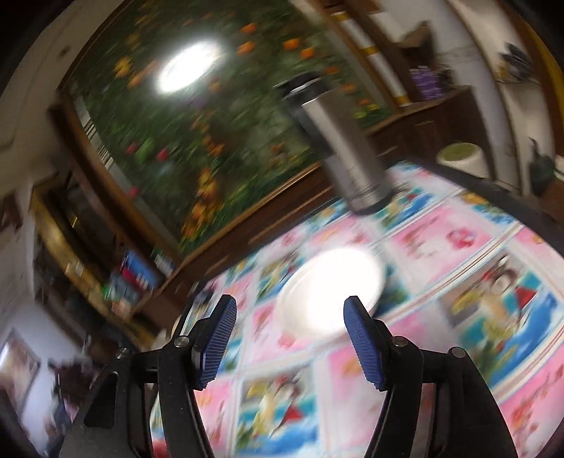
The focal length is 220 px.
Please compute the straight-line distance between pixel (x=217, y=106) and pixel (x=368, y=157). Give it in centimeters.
105.7 centimeters
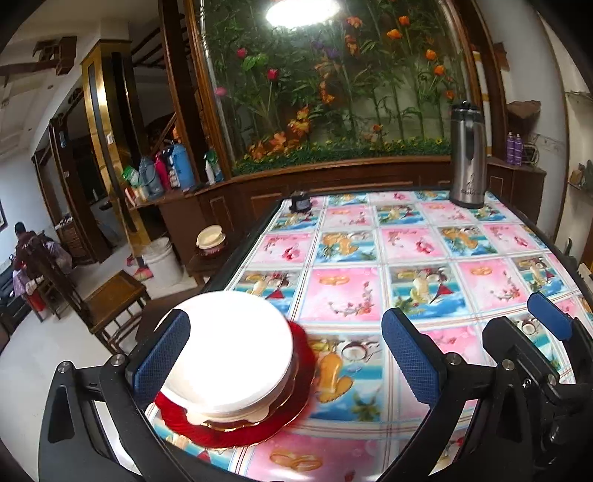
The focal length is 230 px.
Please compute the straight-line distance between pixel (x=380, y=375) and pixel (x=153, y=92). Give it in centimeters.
478.0 centimeters
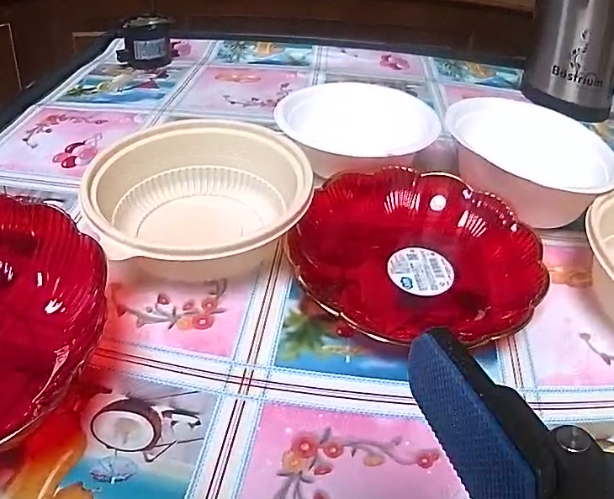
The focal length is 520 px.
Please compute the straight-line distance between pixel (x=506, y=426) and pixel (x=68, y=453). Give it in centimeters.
19.4 centimeters
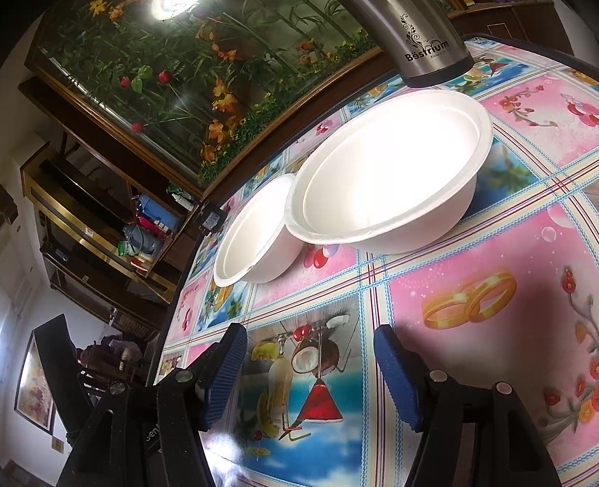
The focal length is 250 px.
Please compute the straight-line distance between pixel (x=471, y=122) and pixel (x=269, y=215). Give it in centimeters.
22.4 centimeters
